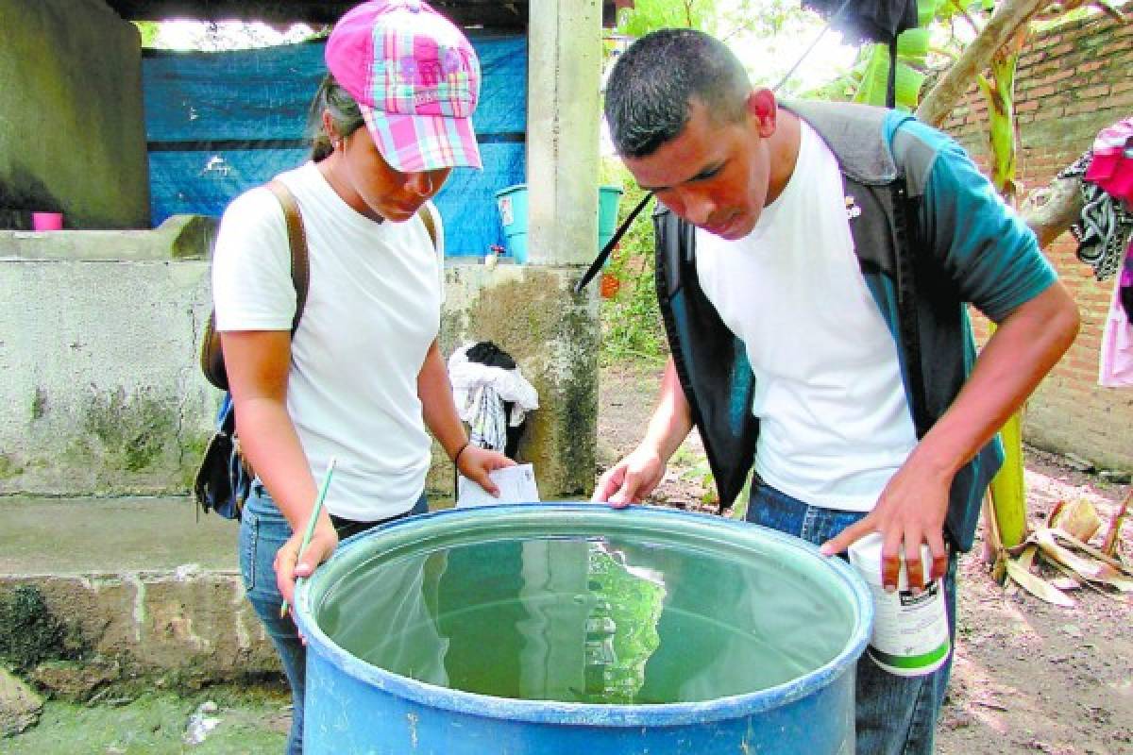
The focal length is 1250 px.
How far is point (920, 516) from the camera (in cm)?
138.6
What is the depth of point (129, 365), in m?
2.90
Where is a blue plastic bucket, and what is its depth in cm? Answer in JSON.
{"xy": [519, 217], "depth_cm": 306.3}
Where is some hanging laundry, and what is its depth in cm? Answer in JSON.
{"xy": [491, 395], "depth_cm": 280.9}
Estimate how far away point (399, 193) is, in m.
1.60
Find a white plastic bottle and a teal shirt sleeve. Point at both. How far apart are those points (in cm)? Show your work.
White plastic bottle: pixel (903, 614), depth ≈ 140.1 cm
Teal shirt sleeve: pixel (975, 231), depth ≈ 144.2 cm
Gap across the image ≈ 44.5 cm
Depth gap = 144.2 - 140.1 = 4.1 cm
Straight-line distance = sqrt(gap across the image^2 + depth gap^2) = sqrt(44.5^2 + 4.1^2) = 44.7 cm
